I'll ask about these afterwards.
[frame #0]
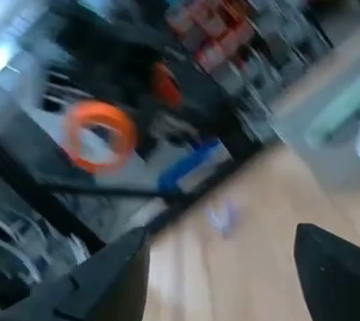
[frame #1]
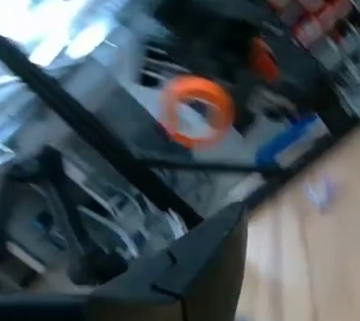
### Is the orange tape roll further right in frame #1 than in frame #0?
Yes

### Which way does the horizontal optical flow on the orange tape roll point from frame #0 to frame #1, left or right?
Right

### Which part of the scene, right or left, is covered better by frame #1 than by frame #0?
Left

